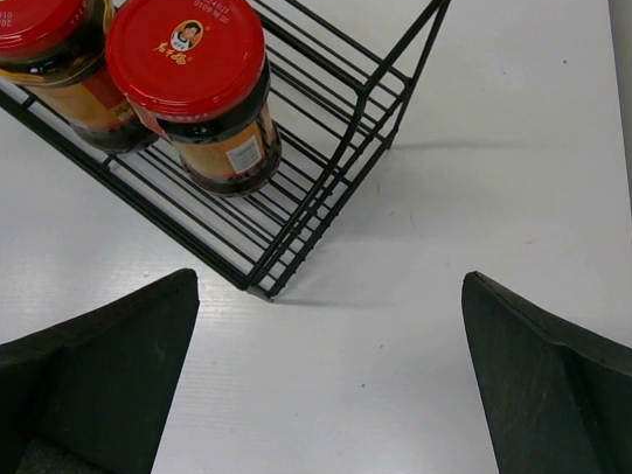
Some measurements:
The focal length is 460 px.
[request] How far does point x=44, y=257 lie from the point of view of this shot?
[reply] About 45.7 cm
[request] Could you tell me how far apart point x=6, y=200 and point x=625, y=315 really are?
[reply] About 62.6 cm
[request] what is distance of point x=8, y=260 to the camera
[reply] About 45.7 cm
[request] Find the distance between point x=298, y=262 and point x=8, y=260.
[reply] About 27.9 cm
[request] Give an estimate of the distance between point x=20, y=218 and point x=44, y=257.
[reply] About 4.7 cm
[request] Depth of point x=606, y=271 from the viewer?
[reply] About 44.6 cm
